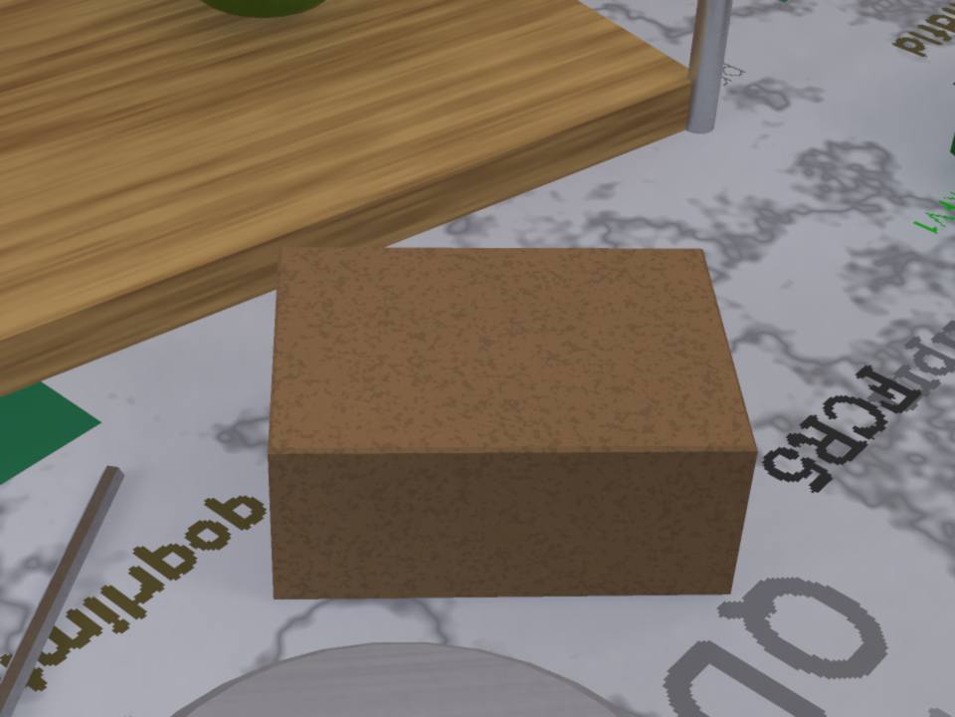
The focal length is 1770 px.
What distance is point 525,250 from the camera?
394 millimetres

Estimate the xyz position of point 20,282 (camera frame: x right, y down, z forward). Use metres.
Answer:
(-0.109, -0.018, 0.420)

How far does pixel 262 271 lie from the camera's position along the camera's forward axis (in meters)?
0.44

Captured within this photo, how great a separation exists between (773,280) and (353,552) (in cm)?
15.8

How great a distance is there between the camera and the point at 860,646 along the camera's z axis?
362mm

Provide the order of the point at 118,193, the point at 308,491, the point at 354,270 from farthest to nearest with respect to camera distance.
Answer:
the point at 118,193 → the point at 354,270 → the point at 308,491

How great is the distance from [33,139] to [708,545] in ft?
0.72

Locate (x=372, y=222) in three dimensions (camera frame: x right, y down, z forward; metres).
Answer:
(-0.027, -0.035, 0.457)

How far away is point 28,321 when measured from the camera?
0.41 meters

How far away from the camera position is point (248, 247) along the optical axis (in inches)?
17.13

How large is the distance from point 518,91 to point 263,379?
0.13m

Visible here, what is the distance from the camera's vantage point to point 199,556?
37.3 cm

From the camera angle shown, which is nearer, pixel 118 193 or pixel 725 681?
pixel 725 681

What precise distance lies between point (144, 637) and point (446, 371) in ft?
0.27

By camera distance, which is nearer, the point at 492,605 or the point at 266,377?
the point at 492,605

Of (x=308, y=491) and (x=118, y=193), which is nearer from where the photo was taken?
(x=308, y=491)

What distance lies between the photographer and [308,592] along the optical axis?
36.3 centimetres

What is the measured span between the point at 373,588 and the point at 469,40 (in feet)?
0.70

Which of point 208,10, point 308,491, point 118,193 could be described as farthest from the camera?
point 208,10

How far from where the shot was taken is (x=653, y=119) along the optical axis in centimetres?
50.7

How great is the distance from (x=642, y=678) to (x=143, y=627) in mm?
101

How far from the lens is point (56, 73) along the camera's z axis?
1.631 ft

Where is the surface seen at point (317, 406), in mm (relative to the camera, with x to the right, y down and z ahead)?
(-32, 10, 349)
